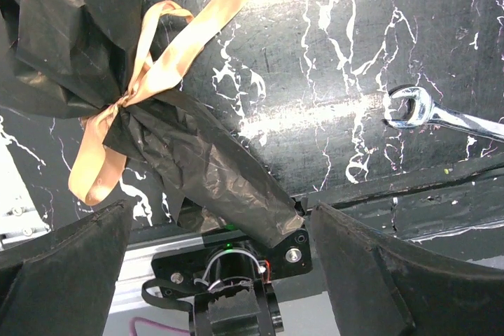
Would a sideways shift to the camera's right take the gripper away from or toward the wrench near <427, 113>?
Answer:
Toward
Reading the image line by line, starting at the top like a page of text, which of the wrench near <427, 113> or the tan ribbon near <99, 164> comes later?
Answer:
The tan ribbon
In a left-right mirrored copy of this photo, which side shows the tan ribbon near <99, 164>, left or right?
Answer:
Right
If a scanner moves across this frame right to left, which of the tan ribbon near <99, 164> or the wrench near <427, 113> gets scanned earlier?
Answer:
The wrench
